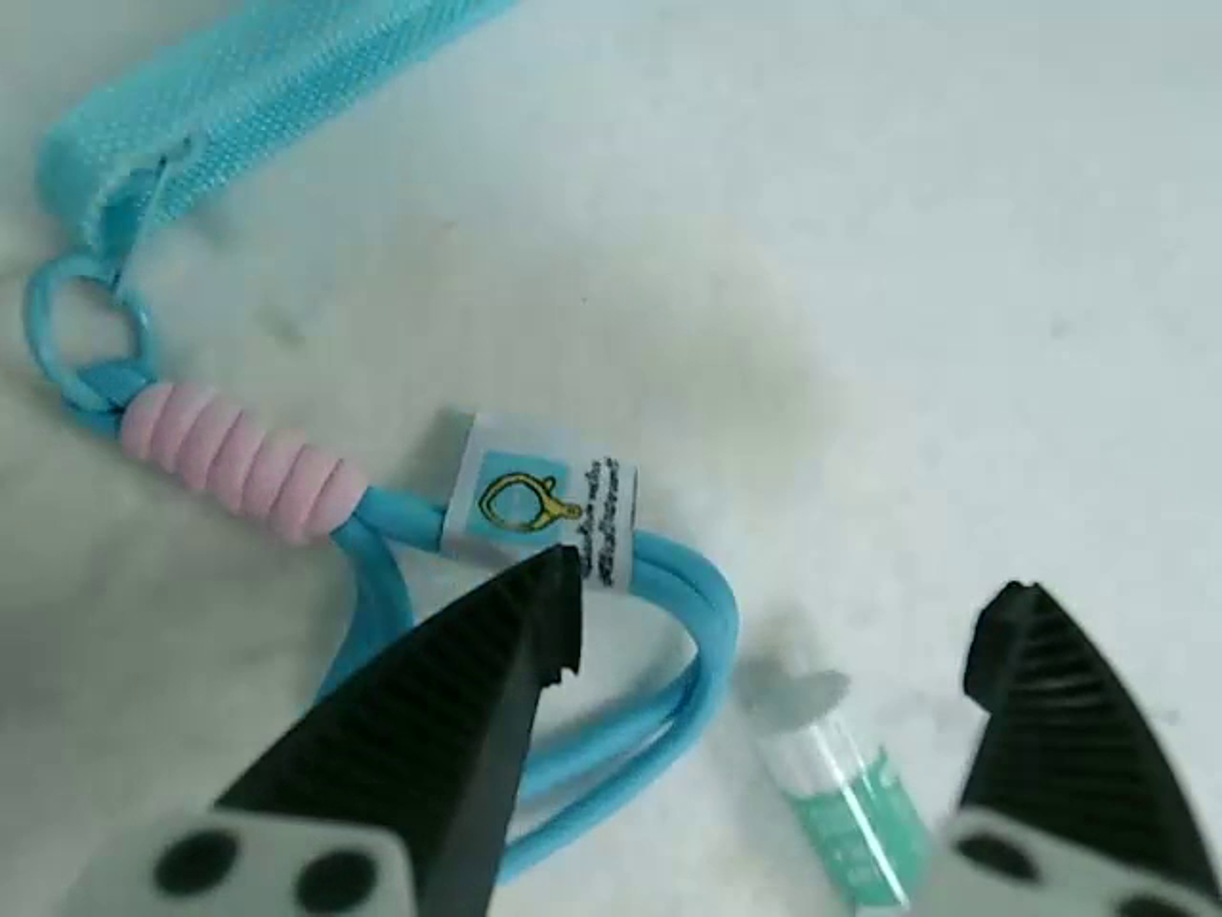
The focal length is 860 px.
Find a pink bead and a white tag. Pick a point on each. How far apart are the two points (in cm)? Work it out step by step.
Pink bead: pixel (237, 463), depth ≈ 14.8 cm
White tag: pixel (535, 503), depth ≈ 16.2 cm
Gap in the image plane ≈ 5.0 cm
Depth gap = 16.2 − 14.8 = 1.4 cm
Total distance = √(gap in the image plane² + depth gap²) = √(5.0² + 1.4²) = 5.2 cm
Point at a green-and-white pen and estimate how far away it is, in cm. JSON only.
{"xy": [831, 814], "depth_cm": 17.3}
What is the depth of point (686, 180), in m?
0.188
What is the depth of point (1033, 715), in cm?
9.8
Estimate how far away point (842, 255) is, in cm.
19.7
